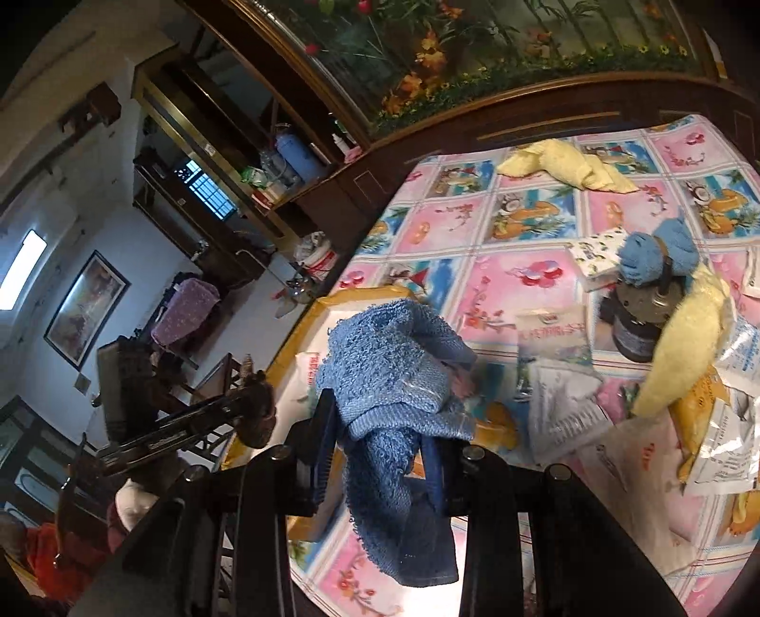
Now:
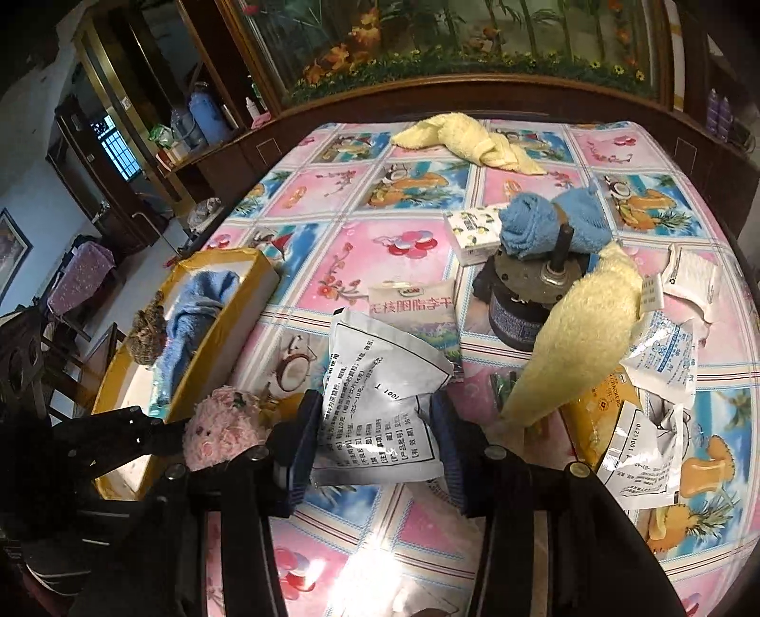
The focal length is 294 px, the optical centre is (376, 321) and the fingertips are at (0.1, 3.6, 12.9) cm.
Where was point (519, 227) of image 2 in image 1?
[633, 261]
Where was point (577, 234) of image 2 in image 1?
[675, 262]
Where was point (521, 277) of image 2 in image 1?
[638, 302]
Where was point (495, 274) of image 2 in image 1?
[618, 301]
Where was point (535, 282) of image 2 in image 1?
[648, 305]
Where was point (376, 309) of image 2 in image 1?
[524, 336]
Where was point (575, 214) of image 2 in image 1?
[672, 244]
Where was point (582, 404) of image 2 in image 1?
[685, 403]
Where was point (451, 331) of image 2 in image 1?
[586, 352]
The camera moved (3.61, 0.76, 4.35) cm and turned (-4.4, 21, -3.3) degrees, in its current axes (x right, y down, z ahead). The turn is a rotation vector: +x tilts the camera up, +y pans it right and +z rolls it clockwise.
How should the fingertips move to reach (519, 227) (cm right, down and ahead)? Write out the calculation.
In image 1: (633, 261)
Lens distortion: large, but it mostly cancels out here
Corrected for the turn = (633, 261) rotated by (4.4, -21, 3.3) degrees = (489, 261)
Parallax in y = 261 - 227 = 34 px
Pixels from centre = 261 - 321 = -60 px
Depth = (focal length * move down - pixels from centre * move ahead) / parallax = (294 * 0.76 - (-60) * 4.35) / 34 = (223.44 - (-261)) / 34 = 484.44 / 34 = 14.2 cm
Right of the camera ≈ 7.9 cm
Down from the camera ≈ -5.2 cm
Offset = (right, down, depth) - fingertips = (7.9, -5.2, 14.2) - (0.1, 3.6, 12.9) = (7.8, -8.8, 1.3) cm
Would closing now pinch that exact spot? no
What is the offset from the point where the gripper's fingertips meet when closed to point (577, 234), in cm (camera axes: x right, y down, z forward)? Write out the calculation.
In image 1: (675, 262)
Lens distortion: too large to triangulate
Depth ≈ 12.6 cm
Right of the camera ≈ 10.8 cm
Down from the camera ≈ -4.7 cm
Offset = (right, down, depth) - fingertips = (10.8, -4.7, 12.6) - (0.1, 3.6, 12.9) = (10.7, -8.3, -0.3) cm
Would closing now pinch that exact spot? no
